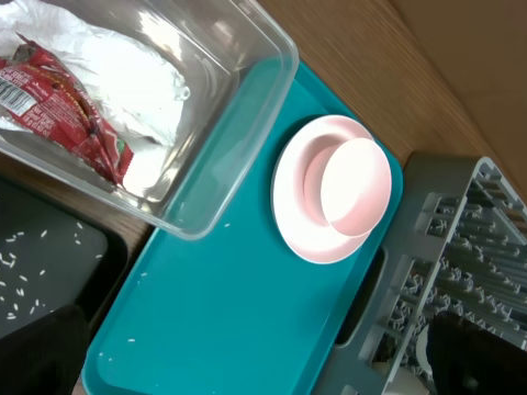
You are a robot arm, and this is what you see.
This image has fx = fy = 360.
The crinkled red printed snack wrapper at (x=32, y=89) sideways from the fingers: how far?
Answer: That's 157 millimetres left.
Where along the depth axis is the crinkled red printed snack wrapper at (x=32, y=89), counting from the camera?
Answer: 244 millimetres, roughly.
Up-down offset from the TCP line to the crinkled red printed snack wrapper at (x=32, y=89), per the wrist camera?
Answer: I'd say 33 millimetres up.
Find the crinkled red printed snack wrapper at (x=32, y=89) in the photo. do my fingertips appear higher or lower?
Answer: The fingertips are lower in the photo.
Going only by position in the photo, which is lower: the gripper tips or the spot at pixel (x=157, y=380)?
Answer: In the photo, the spot at pixel (x=157, y=380) appears lower than the gripper tips.
